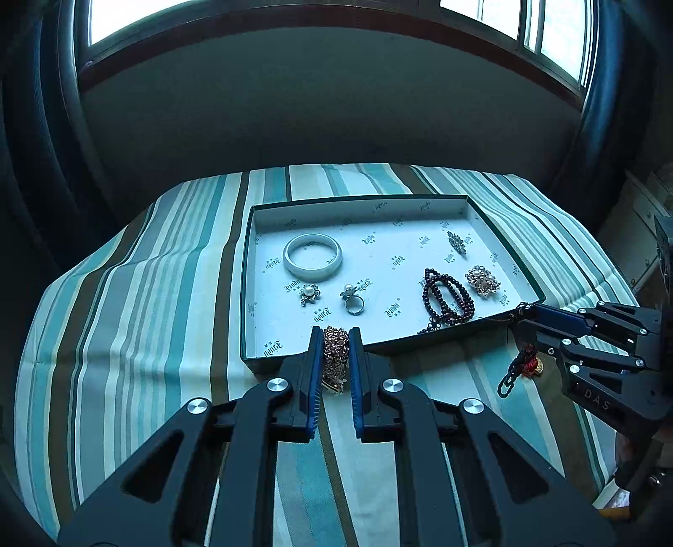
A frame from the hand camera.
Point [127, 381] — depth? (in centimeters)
18.3 cm
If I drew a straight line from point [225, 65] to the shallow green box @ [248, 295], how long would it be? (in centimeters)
61.2 cm
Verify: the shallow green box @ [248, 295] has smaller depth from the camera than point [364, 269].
Yes
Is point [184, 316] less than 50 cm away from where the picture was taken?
Yes
